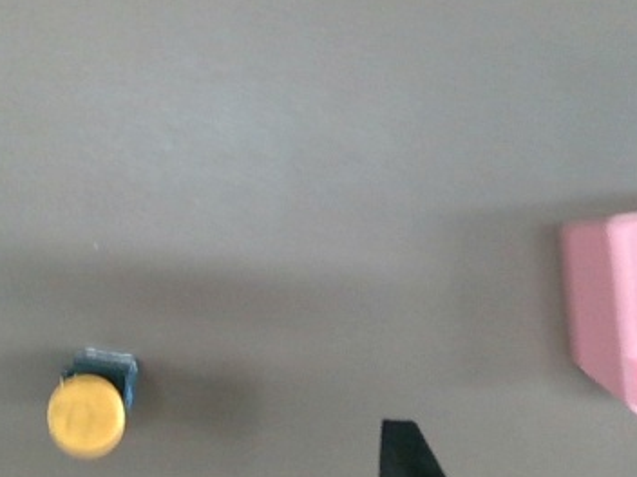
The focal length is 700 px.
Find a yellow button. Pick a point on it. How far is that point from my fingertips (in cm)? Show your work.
Where the fingertips would meet: at (181, 438), depth ≈ 16.4 cm
Yellow button: at (87, 411), depth ≈ 33.8 cm
Ahead = object depth - fingertip depth = 33.8 - 16.4 = 17.4 cm
Right of the fingertips ≈ -5.7 cm
Down from the fingertips ≈ 5.0 cm
Straight-line distance = √(ahead² + right² + down²) = √(17.4² + (-5.7)² + 5.0²) = 19.0 cm
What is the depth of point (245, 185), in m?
0.439
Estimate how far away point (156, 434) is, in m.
0.435
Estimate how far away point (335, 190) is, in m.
0.441
